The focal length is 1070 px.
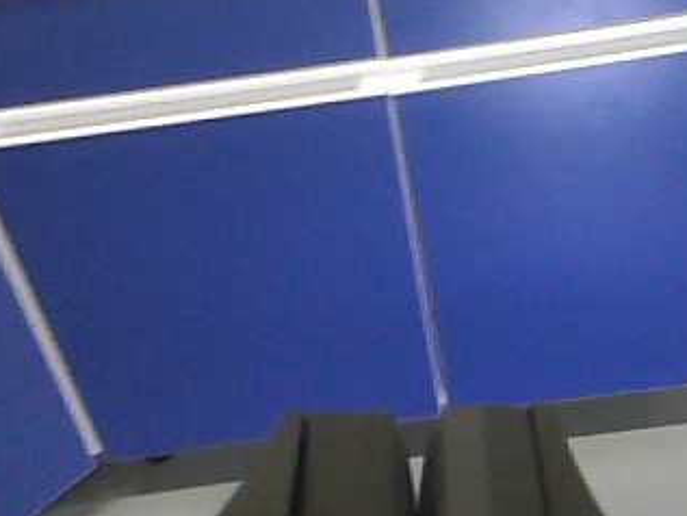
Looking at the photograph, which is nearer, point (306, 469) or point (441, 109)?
point (306, 469)

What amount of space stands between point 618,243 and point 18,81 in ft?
1.91

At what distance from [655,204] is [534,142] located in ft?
0.49

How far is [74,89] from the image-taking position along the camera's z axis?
3.068 feet

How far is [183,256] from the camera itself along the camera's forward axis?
1040mm

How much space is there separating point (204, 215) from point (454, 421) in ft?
3.00

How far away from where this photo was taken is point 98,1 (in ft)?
2.90

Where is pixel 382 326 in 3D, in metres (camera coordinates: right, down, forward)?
(0.041, 0.071, 1.108)

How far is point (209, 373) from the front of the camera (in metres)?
1.14

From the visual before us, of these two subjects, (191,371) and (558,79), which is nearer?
(558,79)

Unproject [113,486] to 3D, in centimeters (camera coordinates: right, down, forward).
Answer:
(-27.3, 27.3, 132.1)

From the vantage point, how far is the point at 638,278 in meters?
1.08

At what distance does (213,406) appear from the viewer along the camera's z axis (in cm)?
116.8

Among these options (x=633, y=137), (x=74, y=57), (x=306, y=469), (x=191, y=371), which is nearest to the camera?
(x=306, y=469)

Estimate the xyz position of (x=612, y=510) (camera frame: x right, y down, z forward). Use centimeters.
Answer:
(30.1, 28.3, 119.3)

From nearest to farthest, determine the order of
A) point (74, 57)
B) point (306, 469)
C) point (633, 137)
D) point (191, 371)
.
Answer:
point (306, 469), point (74, 57), point (633, 137), point (191, 371)

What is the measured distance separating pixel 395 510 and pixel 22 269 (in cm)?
99.5

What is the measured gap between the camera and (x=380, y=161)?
982 millimetres

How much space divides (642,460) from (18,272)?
2.352 feet

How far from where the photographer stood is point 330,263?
1.05 metres

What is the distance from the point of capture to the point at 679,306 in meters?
1.11

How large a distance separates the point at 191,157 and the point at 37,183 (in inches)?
5.52
